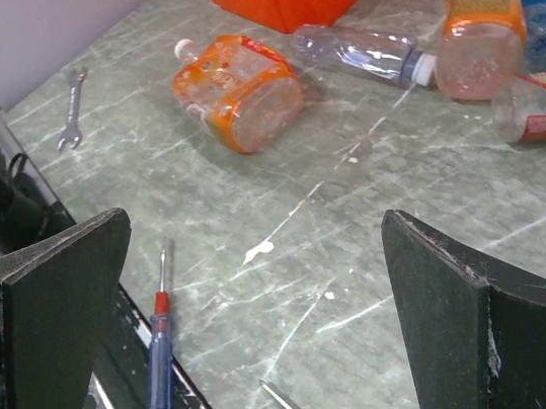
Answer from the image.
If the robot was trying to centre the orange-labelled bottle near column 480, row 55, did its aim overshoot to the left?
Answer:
yes
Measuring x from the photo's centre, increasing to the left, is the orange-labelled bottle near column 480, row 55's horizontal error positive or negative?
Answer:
negative
